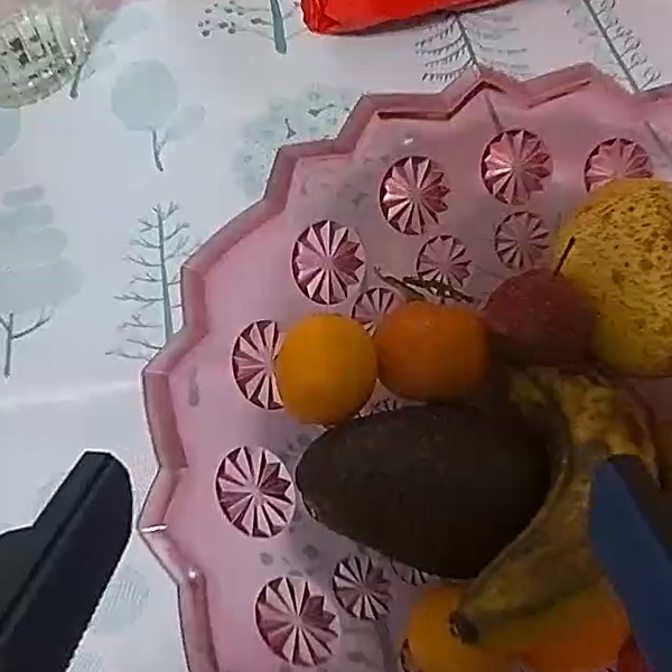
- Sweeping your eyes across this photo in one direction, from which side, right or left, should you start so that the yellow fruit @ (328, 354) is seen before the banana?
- left
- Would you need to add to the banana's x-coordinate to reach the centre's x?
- no
